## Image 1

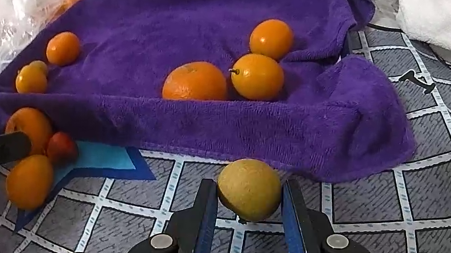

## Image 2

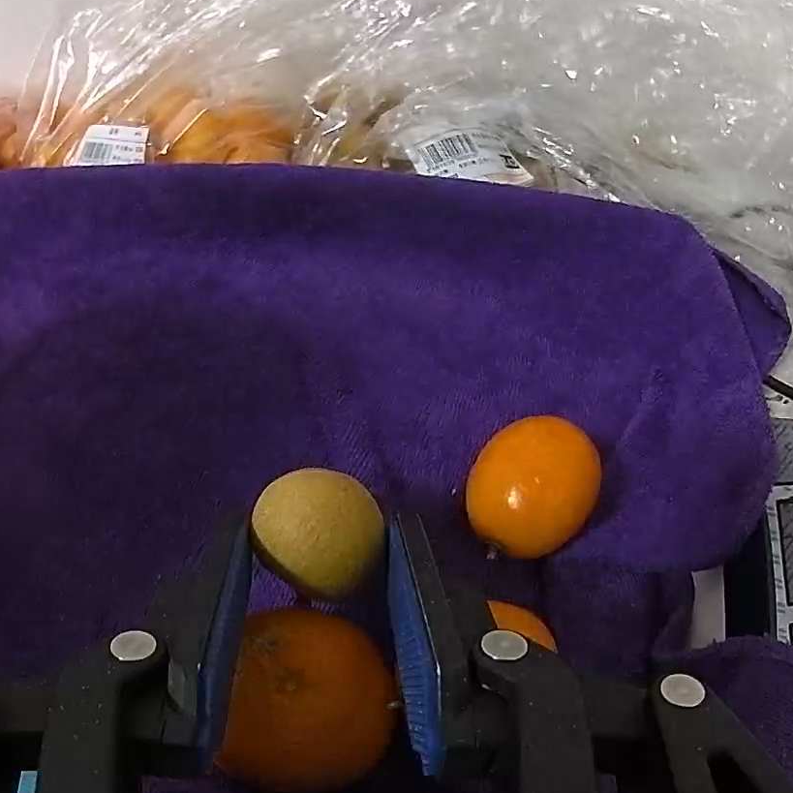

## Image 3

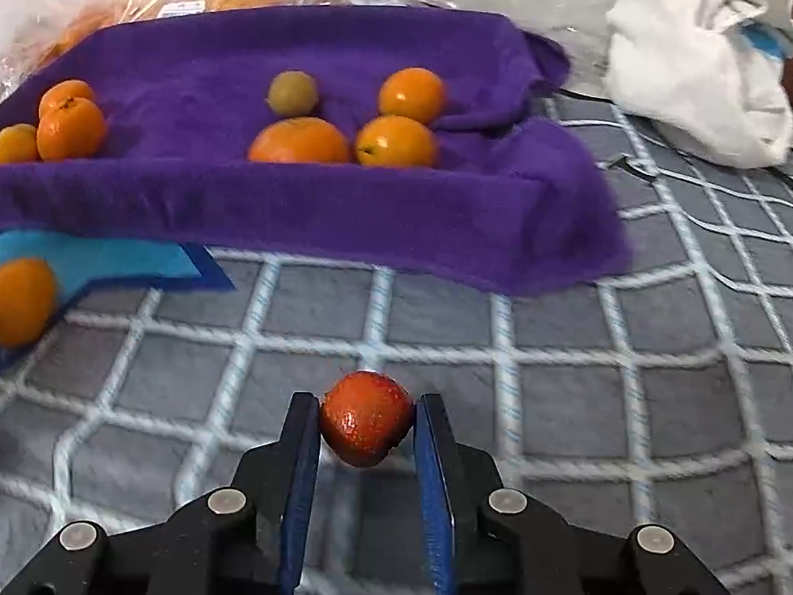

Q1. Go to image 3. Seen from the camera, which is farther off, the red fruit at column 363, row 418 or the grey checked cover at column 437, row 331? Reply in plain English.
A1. the grey checked cover

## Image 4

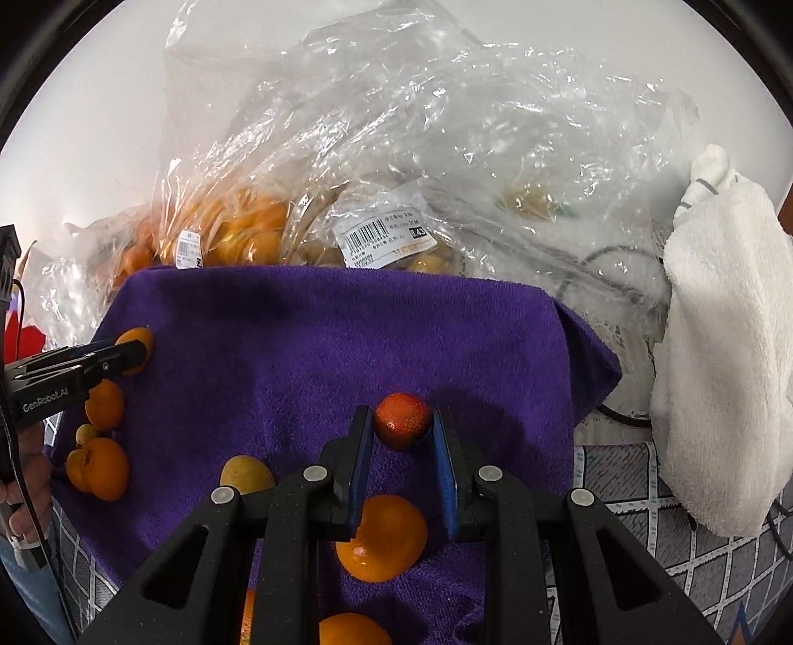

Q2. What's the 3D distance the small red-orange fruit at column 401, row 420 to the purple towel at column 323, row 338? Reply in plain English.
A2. approx 7.4 cm

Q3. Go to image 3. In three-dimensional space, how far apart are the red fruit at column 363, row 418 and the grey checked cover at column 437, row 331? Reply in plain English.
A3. About 6.1 cm apart.

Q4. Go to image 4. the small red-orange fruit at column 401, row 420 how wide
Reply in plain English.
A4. It's about 2.2 cm across.

